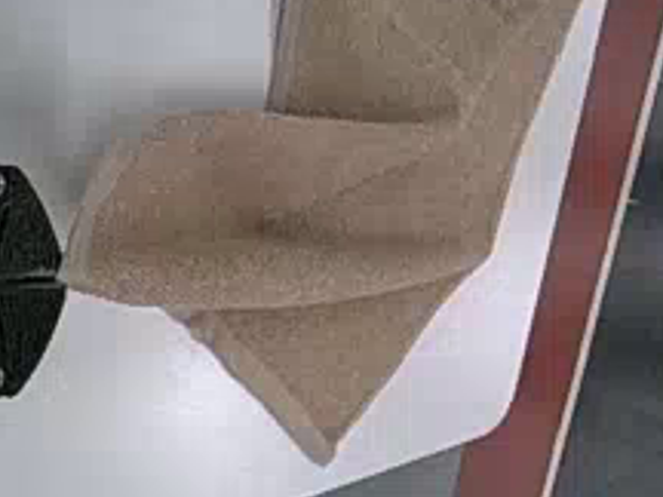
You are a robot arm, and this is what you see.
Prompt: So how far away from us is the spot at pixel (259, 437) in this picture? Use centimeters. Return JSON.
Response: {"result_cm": 40.6}

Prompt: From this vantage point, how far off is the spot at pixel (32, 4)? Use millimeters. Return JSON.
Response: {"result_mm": 265}

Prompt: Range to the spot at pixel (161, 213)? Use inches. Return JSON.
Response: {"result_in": 12.2}

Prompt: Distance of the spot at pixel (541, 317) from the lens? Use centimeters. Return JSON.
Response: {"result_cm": 264.0}

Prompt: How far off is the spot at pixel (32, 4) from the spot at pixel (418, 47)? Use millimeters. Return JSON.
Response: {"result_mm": 224}

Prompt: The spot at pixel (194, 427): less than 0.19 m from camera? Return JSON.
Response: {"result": false}

